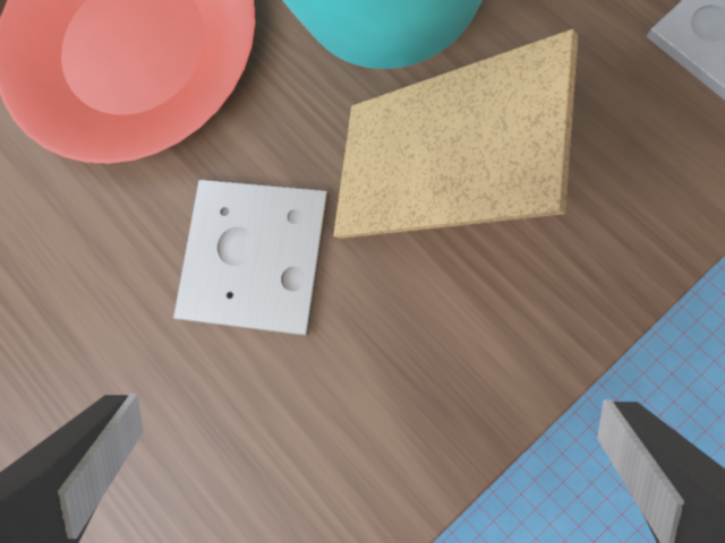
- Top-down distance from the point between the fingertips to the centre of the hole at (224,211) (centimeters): 16.5
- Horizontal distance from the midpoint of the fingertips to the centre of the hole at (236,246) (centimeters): 14.2
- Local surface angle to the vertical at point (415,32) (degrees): 11
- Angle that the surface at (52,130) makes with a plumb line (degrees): 70
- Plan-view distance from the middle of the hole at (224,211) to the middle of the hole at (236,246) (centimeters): 2.5
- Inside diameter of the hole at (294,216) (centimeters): 1.0
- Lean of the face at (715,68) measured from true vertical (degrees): 90
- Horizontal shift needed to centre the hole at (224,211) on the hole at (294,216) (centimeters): 4.7
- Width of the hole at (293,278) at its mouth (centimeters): 1.6
